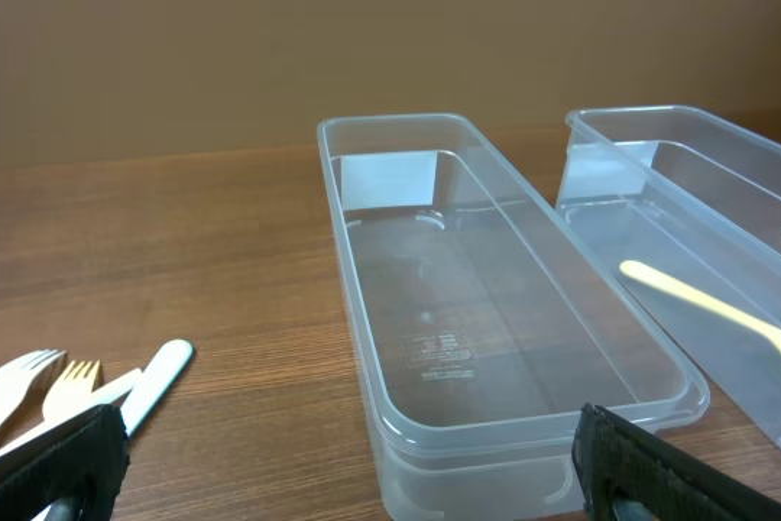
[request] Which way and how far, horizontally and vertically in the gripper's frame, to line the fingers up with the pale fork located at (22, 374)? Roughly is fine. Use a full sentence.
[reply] In gripper coordinates, pointing the fingers straight at the pale fork located at (22, 374) calls for a shift of 21 centimeters to the left and 12 centimeters down.
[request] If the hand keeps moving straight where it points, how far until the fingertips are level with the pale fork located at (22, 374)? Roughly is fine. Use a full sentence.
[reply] Counting only the direction the gripper points, the pale fork located at (22, 374) is ahead of the jaw tips by 16 centimeters.
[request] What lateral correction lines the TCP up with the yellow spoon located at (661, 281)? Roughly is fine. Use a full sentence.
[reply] In the left-right direction, the yellow spoon located at (661, 281) is displaced from the claw by 23 centimeters to the right.
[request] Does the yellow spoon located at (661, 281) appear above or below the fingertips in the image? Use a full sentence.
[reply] In the image, the yellow spoon located at (661, 281) is above the fingertips.
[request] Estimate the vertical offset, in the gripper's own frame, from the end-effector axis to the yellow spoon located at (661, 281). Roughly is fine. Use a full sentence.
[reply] The gripper's vertical error to the yellow spoon located at (661, 281), expressed in its own frame, is 9 centimeters down.
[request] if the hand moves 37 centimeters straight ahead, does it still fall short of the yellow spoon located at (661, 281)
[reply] nope
